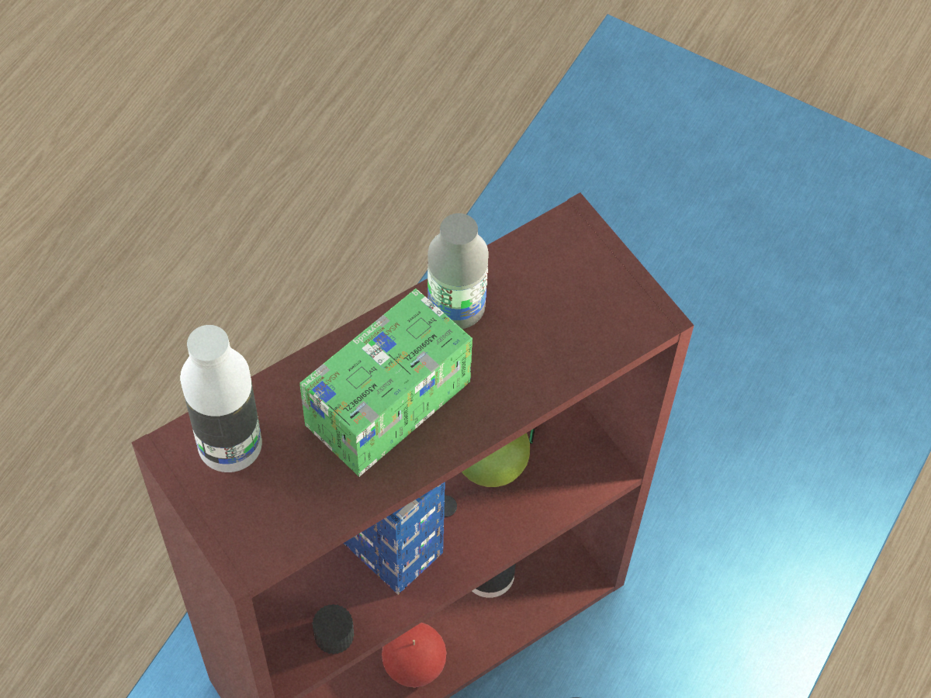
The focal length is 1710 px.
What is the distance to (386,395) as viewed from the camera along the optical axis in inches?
51.82

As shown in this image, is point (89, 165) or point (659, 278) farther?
point (89, 165)

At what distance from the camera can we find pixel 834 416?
2.055 m

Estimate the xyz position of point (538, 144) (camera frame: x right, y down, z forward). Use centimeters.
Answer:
(9.7, -26.9, 224.8)

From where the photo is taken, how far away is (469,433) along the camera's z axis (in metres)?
1.384

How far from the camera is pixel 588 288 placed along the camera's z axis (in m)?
1.455

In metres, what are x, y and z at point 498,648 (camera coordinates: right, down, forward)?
(0.036, 0.331, 1.886)

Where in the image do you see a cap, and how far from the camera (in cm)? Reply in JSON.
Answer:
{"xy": [333, 629], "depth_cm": 156.3}

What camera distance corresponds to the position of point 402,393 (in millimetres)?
1317

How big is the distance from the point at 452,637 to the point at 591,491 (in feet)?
1.035

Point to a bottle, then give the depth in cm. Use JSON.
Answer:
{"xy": [220, 401], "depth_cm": 126.2}

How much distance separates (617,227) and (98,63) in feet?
4.463

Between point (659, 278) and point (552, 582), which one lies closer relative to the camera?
point (552, 582)

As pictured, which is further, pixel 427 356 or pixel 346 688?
pixel 346 688

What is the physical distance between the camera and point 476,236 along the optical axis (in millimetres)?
1345

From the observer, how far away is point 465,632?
189.4cm

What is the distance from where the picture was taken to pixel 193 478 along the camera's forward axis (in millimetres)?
1358

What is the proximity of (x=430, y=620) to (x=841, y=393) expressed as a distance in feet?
1.904

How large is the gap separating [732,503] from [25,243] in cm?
148.7
